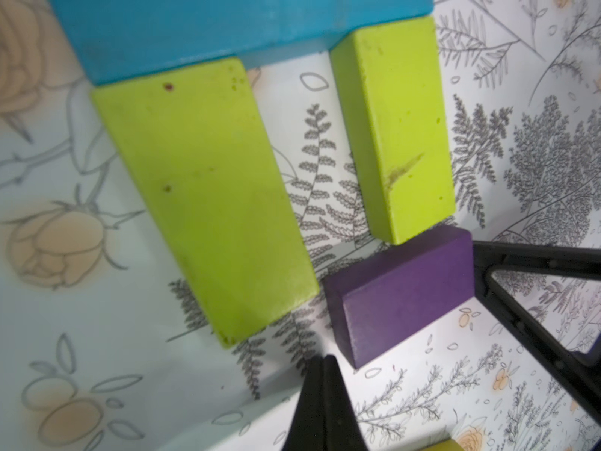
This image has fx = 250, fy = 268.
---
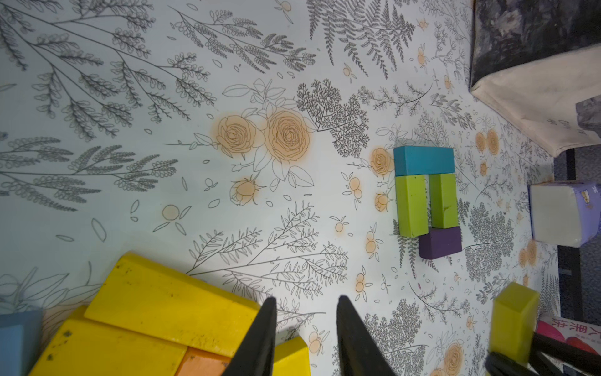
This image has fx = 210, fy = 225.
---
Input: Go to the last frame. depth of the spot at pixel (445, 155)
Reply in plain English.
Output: The z-distance from the camera to the spot at pixel (445, 155) is 25.0 cm.
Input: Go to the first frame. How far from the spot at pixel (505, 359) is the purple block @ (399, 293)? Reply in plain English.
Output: Straight-line distance, the purple block @ (399, 293) to the spot at pixel (505, 359): 12.6 cm.
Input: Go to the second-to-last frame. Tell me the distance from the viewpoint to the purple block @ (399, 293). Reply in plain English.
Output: The purple block @ (399, 293) is at a depth of 8.6 cm.
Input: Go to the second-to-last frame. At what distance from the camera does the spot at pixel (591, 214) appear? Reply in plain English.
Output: The spot at pixel (591, 214) is at a depth of 16.2 cm.
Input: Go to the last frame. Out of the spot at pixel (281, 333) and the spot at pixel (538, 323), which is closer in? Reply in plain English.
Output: Of the spot at pixel (538, 323) and the spot at pixel (281, 333), the one nearer the lens is the spot at pixel (281, 333).
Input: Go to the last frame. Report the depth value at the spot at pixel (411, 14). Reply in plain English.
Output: Relative to the camera, the spot at pixel (411, 14) sits at a depth of 25.5 cm.
